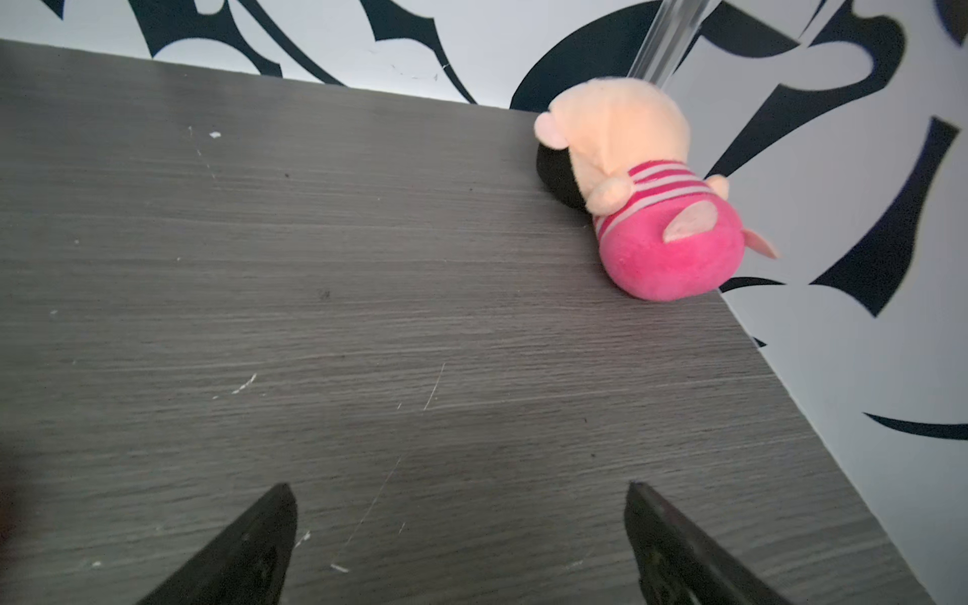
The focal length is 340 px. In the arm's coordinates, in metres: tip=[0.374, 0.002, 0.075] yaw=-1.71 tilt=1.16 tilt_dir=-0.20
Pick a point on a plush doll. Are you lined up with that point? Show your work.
Plush doll: pixel (649, 209)
Spot straight below the gripper: (439, 534)
Error right in the picture ≈ 0.123 m
Error up in the picture ≈ 0.161 m
Picture right, in the arm's axes = (cos(yaw), sin(yaw)) = (cos(-1.71), sin(-1.71)) = (-0.139, -0.990)
Picture up, in the arm's axes = (-sin(yaw), cos(yaw)) = (0.990, -0.139)
Move = error right * picture right + error up * picture up = 0.123 * (-0.139, -0.990) + 0.161 * (0.990, -0.139) = (0.142, -0.144) m
Target = tip + move = (0.374, 0.002) + (0.142, -0.144) = (0.516, -0.142) m
Length of the move = sqrt(0.142^2 + (-0.144)^2) = 0.202 m
Lined up (within 0.02 m)? 0.202 >= 0.02, so no
